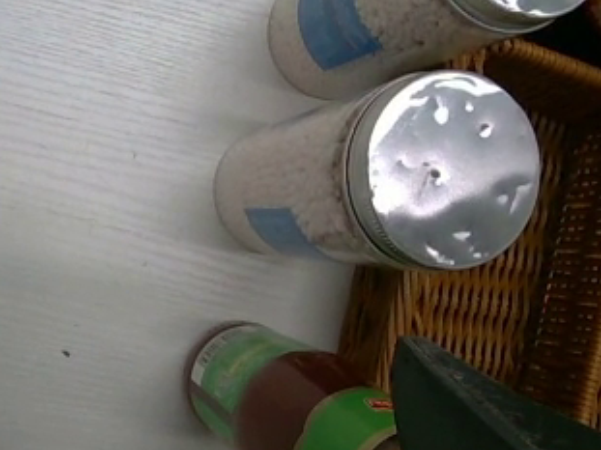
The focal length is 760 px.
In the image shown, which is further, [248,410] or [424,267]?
[248,410]

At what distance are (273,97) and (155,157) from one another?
0.06m

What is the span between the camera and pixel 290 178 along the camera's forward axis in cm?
25.8

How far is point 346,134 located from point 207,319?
151 millimetres

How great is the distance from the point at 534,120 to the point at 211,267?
0.18 metres

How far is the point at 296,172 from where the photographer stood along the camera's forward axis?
254 mm

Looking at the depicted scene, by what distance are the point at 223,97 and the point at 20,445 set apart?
18.0 centimetres

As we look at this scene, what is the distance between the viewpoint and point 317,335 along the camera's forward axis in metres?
0.37

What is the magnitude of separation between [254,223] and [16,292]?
10.8cm

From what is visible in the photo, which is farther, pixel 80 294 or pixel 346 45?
pixel 80 294

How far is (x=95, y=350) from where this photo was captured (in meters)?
0.33

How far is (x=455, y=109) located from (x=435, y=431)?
118 millimetres

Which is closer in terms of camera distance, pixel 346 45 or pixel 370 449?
pixel 370 449

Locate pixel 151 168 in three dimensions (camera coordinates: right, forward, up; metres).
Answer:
(-0.067, 0.337, 0.025)

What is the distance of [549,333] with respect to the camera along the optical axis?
1.271ft

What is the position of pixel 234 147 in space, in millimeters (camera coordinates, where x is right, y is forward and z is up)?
(-30, 339, 34)

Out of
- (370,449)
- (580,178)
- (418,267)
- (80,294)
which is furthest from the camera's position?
(580,178)

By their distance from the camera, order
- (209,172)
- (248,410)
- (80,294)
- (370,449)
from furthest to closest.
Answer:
(209,172) → (80,294) → (248,410) → (370,449)

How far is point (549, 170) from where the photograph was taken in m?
0.41

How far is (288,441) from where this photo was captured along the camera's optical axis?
233 millimetres

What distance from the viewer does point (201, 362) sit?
1.059ft

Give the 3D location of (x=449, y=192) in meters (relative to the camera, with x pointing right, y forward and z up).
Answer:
(0.041, 0.219, 0.009)

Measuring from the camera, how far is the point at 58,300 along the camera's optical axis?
321mm
